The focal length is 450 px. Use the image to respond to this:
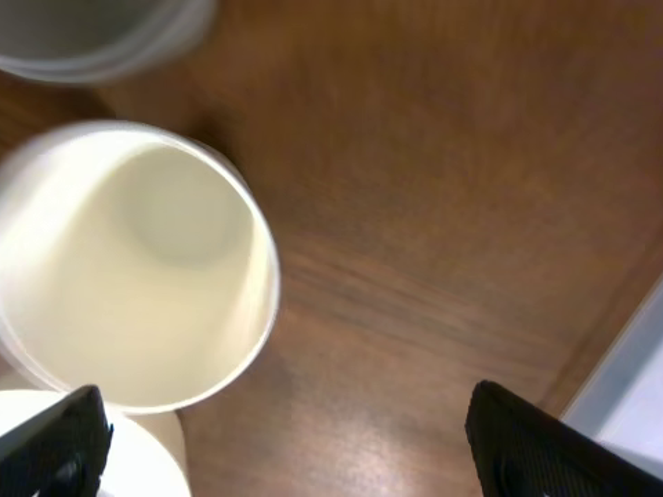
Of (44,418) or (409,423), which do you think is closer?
(44,418)

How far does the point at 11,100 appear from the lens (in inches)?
6.79

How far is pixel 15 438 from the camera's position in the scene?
0.07m

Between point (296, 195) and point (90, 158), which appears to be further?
point (296, 195)

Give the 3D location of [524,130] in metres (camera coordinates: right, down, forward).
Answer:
(0.084, -0.052, 0.204)

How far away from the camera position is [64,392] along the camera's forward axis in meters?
0.12

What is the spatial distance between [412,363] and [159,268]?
0.13 meters

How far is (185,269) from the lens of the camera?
19.6 centimetres

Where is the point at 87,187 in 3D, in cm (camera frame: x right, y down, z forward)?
(-8.5, -2.1, 14.9)

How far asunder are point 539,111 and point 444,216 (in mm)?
60

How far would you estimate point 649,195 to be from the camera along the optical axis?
0.22 m

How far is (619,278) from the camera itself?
0.761 ft

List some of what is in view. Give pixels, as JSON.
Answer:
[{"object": "grey cup", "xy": [58, 29]}]

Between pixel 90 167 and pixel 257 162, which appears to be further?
pixel 257 162

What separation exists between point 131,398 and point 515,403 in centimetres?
10.1

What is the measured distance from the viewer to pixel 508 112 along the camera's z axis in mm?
201

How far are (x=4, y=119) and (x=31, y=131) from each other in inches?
0.44

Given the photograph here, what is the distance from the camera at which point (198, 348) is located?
0.14 metres
